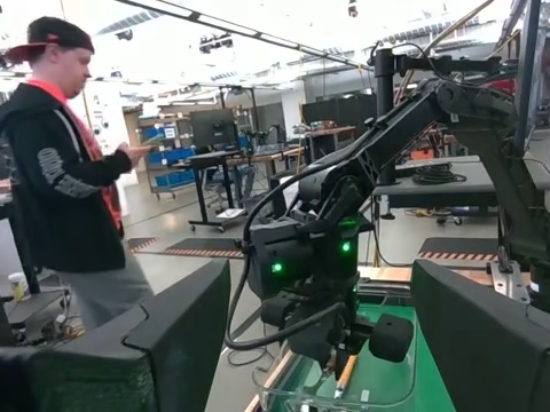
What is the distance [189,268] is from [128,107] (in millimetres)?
3428

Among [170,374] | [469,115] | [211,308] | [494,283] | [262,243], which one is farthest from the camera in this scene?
[494,283]

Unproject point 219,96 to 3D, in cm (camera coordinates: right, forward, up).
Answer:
(-81.5, 552.0, 161.3)

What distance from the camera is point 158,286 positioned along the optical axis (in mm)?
3140

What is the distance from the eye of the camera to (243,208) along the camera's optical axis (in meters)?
4.903

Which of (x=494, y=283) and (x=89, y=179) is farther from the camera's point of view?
(x=89, y=179)

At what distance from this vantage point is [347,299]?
42.4 centimetres

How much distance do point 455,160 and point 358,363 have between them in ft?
3.266

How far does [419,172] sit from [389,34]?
4.900 m

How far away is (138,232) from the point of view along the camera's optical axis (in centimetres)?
495.5

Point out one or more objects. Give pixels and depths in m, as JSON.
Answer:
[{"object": "person", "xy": [69, 184], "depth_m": 1.258}]

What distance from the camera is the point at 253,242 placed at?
1.279ft

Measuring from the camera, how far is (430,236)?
3.336 meters

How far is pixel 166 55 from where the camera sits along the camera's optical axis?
5.565 meters

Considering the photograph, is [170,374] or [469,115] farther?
[469,115]

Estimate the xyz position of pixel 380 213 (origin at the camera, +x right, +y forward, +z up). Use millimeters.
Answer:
(338, 1172, -24)

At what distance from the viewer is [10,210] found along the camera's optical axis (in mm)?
2746

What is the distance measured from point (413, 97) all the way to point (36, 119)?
1.230 m
